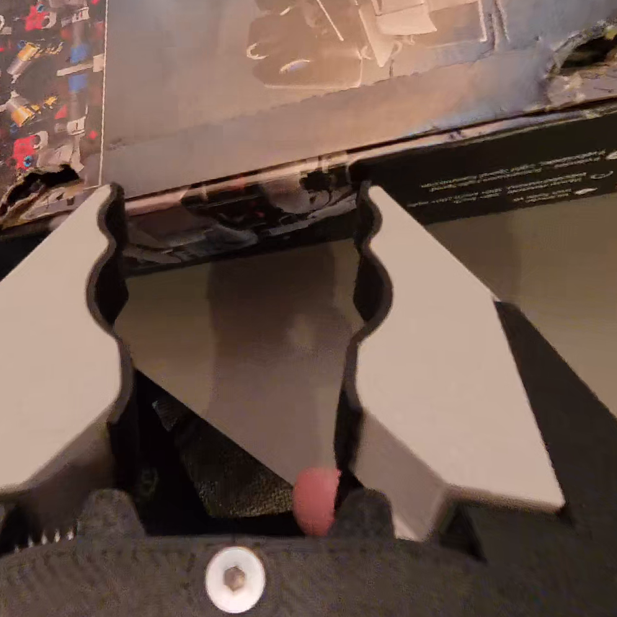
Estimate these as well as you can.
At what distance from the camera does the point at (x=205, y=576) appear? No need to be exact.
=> Roughly 5 centimeters
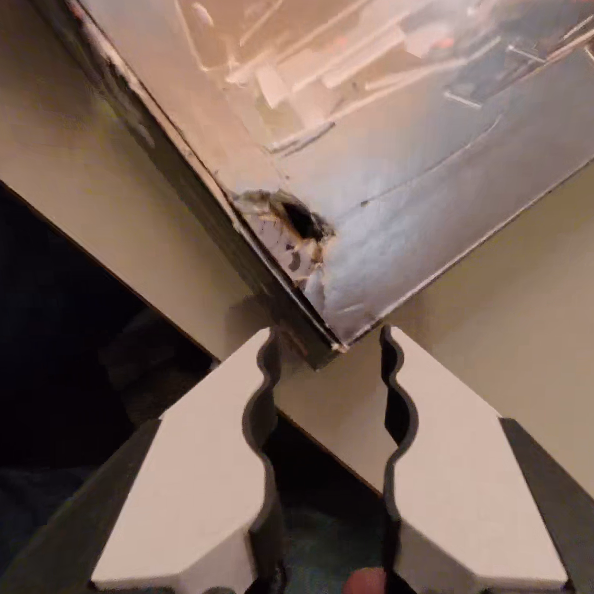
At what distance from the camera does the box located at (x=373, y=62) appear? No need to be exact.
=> Roughly 18 centimeters
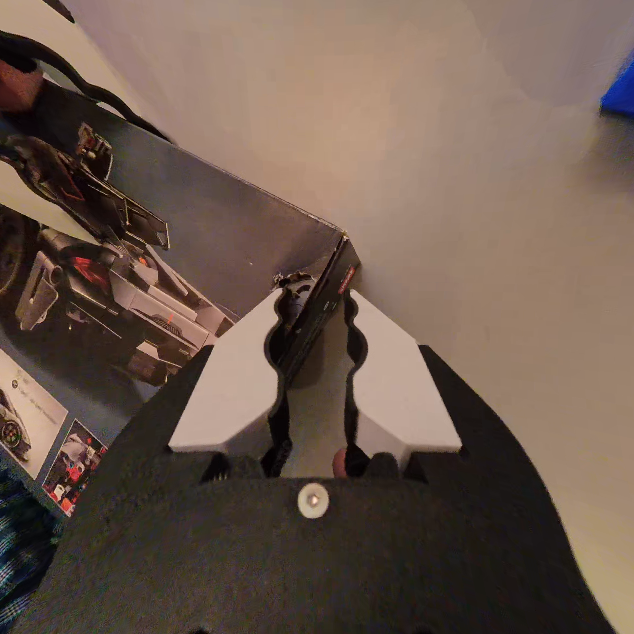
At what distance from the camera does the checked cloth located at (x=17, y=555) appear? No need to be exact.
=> Roughly 26 centimeters
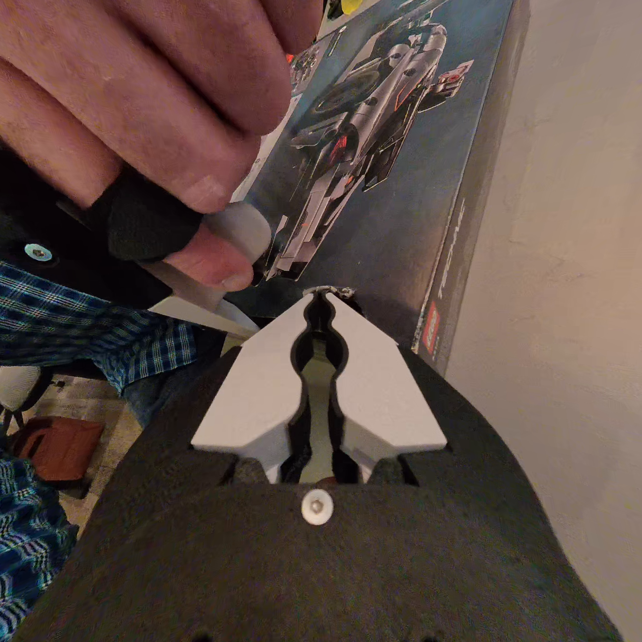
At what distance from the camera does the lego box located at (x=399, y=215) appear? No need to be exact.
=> Roughly 15 centimeters
